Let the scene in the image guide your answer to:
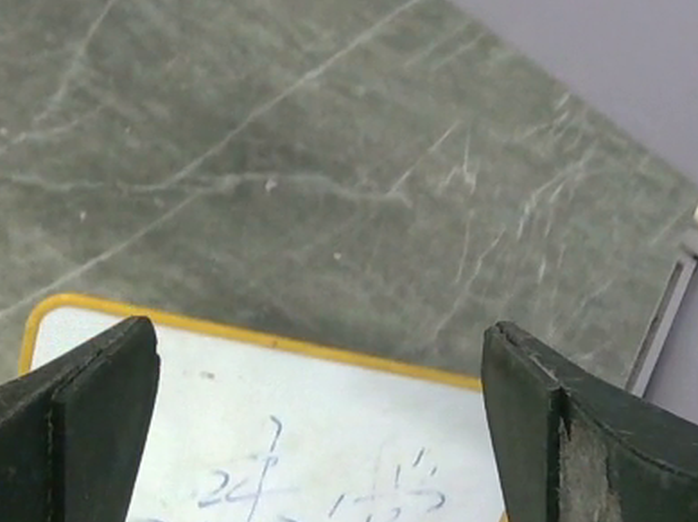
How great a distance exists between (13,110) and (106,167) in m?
0.079

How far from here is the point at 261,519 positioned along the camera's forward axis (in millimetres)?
416

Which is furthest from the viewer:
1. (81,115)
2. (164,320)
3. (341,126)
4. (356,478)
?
(341,126)

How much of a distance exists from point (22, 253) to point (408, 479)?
0.304 metres

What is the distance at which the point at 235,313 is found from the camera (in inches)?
20.60

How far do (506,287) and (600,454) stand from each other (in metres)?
0.521

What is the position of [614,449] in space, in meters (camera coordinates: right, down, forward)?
(0.030, 0.021, 0.079)

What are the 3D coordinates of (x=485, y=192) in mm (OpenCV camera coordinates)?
(118, -59, 609)

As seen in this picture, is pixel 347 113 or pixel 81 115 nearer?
pixel 81 115

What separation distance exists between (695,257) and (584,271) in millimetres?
140

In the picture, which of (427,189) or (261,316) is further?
(427,189)

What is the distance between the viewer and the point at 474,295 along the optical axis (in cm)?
58.2

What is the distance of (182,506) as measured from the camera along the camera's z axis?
1.329ft

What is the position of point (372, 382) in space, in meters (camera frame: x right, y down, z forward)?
(0.013, 0.068, 0.398)

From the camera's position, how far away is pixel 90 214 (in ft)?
1.677

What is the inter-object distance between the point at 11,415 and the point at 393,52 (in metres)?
0.572

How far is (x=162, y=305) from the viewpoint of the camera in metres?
0.509

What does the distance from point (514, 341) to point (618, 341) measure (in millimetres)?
528

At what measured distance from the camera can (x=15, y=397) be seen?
0.098 m

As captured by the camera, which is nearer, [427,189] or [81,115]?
[81,115]

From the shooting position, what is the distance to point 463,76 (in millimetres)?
633

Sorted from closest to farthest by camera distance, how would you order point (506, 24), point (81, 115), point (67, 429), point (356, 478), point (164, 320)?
1. point (67, 429)
2. point (164, 320)
3. point (356, 478)
4. point (81, 115)
5. point (506, 24)

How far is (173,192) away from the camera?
0.532m
